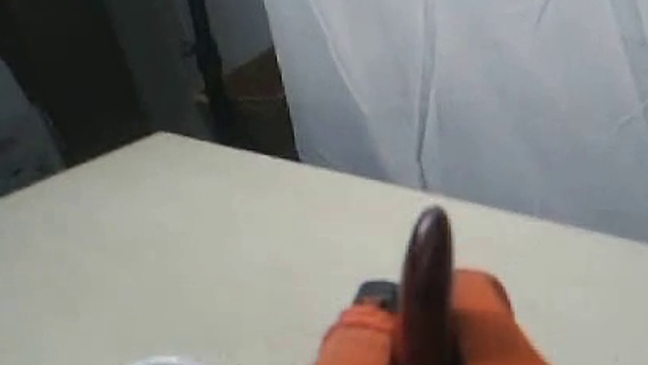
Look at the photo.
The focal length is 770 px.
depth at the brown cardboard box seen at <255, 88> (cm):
93
